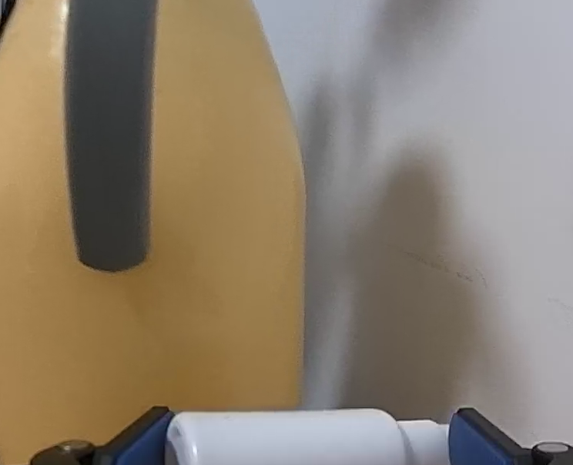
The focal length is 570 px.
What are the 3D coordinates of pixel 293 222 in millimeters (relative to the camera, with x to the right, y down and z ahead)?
(2, -3, 205)

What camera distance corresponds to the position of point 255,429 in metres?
0.117

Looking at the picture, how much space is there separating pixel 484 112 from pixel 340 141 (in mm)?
145

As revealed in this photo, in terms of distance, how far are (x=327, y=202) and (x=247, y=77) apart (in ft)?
0.738

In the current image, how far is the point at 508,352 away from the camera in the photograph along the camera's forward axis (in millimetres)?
240

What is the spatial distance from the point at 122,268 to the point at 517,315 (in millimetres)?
171

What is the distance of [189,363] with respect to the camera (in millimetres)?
176

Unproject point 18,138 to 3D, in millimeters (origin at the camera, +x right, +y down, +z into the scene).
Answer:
(-85, -31, 166)

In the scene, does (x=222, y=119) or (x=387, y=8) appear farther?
(x=387, y=8)

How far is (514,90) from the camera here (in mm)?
233

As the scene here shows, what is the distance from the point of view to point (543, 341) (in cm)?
22.1

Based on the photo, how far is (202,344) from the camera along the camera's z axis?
177 mm

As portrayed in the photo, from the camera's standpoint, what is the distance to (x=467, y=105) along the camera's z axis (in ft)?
0.864

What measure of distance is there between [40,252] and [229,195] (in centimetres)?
6.1

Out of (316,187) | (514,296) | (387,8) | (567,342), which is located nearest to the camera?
(567,342)

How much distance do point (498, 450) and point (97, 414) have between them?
4.98 inches

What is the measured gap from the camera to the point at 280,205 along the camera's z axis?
19.6 cm

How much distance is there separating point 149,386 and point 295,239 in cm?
7.4

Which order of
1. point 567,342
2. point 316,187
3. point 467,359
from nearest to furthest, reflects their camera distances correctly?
1. point 567,342
2. point 467,359
3. point 316,187

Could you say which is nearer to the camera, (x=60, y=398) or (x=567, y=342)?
(x=60, y=398)

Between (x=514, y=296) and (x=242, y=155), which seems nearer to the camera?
(x=242, y=155)

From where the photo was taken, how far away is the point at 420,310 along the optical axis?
0.307 metres

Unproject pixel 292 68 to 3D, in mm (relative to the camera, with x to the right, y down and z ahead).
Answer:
(4, -134, 456)
